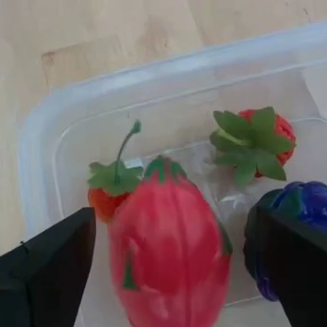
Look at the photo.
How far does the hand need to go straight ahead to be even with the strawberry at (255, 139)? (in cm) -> 2.5 cm
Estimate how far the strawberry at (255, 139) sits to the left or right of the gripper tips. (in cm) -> right by 3.5 cm
